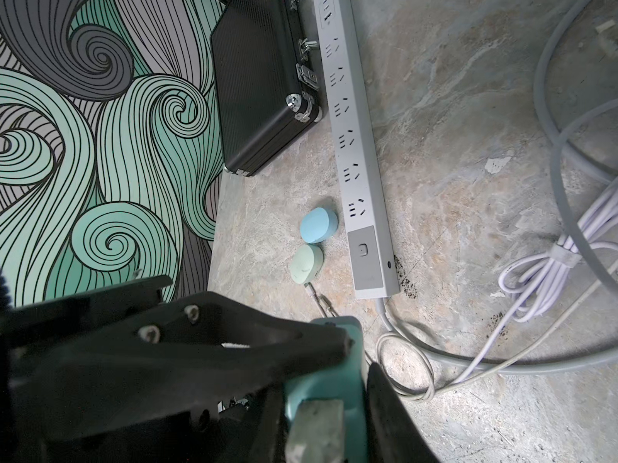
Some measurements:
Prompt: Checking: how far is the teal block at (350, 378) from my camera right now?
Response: around 8.1 cm

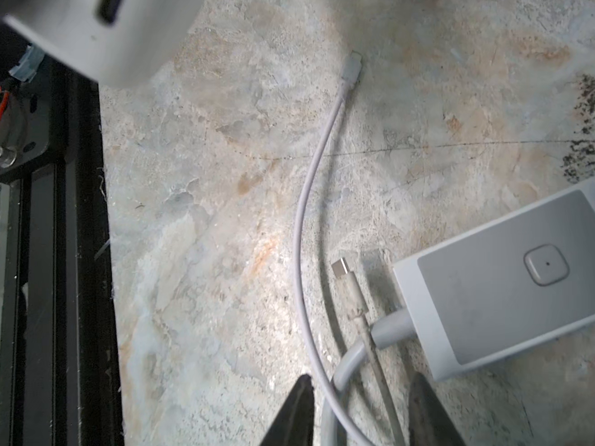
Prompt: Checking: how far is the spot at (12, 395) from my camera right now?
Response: around 21.3 cm

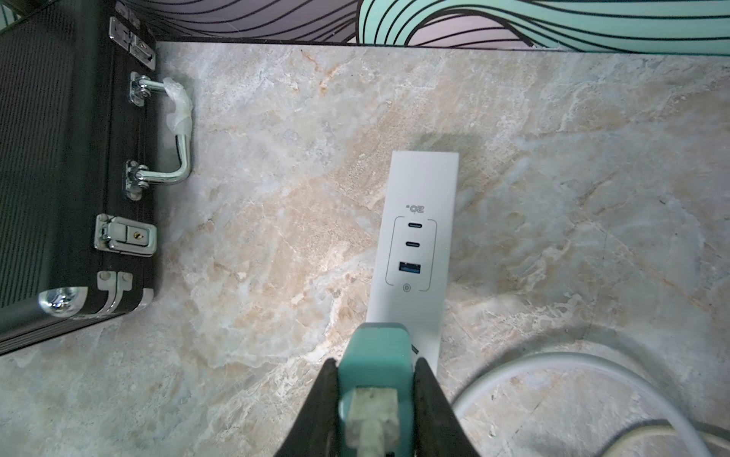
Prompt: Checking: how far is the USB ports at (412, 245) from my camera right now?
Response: around 15.2 cm

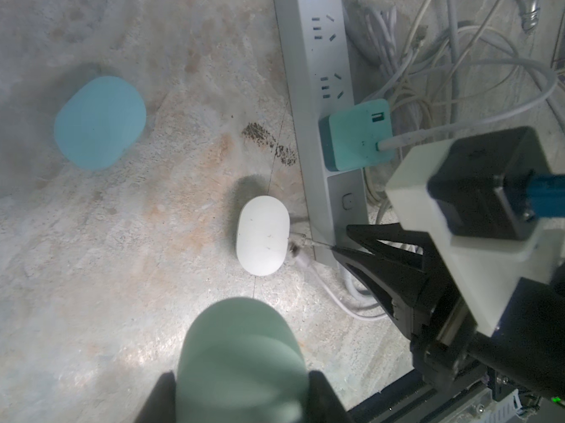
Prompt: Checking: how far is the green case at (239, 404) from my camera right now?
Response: around 7.6 cm

